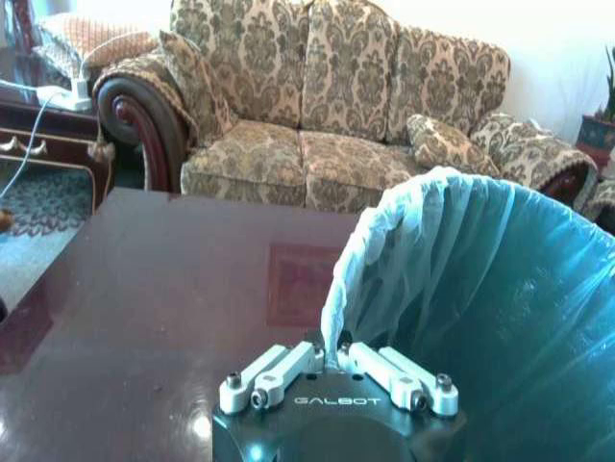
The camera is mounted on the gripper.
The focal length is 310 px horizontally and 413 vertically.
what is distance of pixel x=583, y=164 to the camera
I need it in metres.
1.473 metres.
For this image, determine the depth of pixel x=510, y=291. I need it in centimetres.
29.1 centimetres.
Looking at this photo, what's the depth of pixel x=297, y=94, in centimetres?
179.6 centimetres.
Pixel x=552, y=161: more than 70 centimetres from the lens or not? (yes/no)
Yes.
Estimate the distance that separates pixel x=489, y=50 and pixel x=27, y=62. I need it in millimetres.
2616 millimetres.
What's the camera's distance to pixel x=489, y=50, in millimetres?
1891 millimetres.
